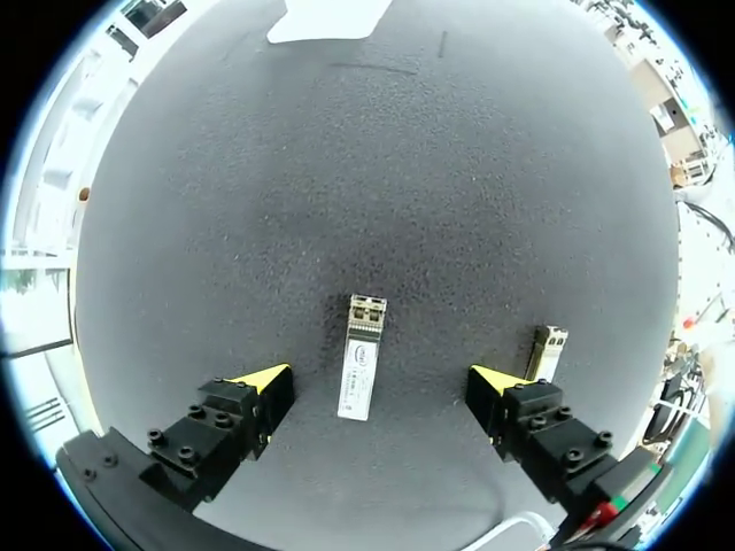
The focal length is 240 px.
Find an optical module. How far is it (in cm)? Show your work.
Location: (361, 373)
Edge pixels: (343, 355), (376, 360)
Size in pixels = sqrt((376 - 343)**2 + (360 - 355)**2) = 33 px
Actual size ~ 1.4 cm
Depth = focal length * actual size / size in pixels = 240 * 1.4 / 33 = 10.2 cm
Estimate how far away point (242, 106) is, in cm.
10.1
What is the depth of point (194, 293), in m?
0.104
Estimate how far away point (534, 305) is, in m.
0.105
